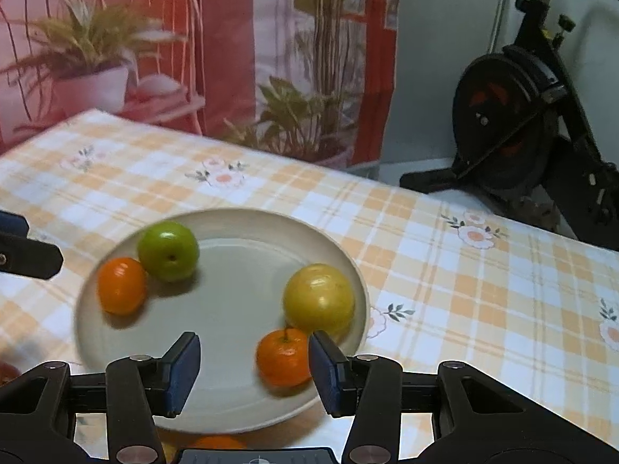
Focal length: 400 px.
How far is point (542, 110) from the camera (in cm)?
84.3
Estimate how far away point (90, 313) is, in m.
0.26
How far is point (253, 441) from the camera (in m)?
0.20
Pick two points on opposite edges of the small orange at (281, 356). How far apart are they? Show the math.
Real size ~ 3.6 cm
Opposite edges: (279, 329), (285, 390)
Size in the image = sqrt((285 - 279)**2 + (390 - 329)**2) = 61 px
